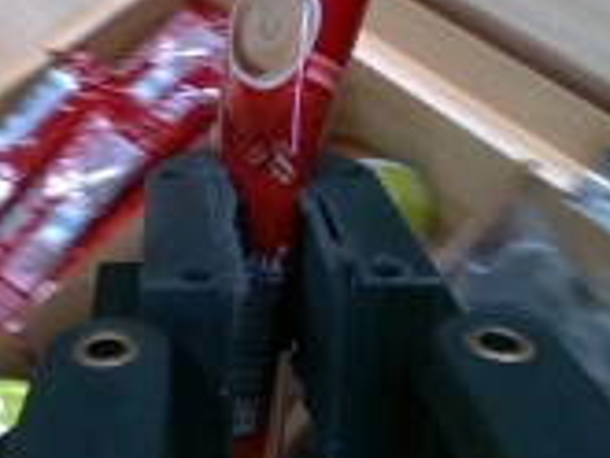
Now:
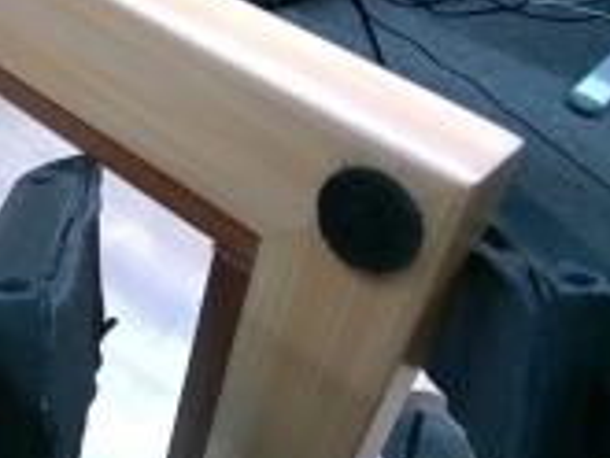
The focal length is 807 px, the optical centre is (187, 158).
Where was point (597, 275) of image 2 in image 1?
on the gripper
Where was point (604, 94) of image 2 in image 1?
out of view
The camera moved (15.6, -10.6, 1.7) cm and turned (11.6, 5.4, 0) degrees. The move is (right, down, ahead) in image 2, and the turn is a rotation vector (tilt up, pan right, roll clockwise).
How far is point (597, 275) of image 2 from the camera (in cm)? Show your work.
In image 1: it moves with the camera, so can't triangulate
Depth ~ 7.2 cm
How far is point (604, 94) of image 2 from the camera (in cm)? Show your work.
In image 1: out of view, so can't triangulate
Depth ~ 152.9 cm
